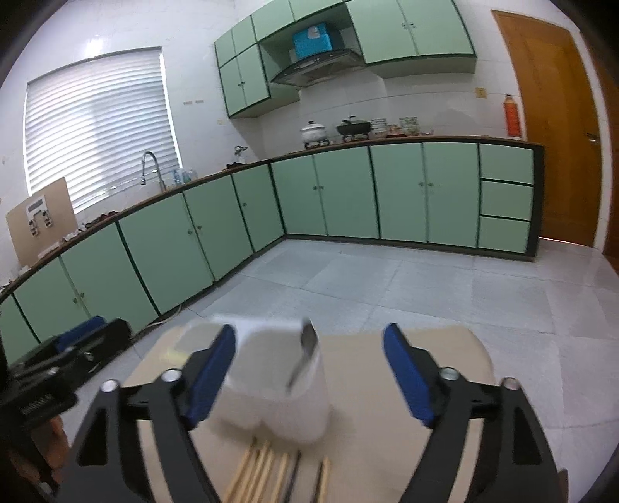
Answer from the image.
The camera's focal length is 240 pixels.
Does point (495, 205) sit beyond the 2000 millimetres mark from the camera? no
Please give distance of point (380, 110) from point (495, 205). 1260 millimetres
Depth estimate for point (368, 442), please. 192 millimetres
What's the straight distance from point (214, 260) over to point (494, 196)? 1957 millimetres
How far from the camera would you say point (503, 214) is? 1098 millimetres
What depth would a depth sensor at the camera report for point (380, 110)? 1697 millimetres
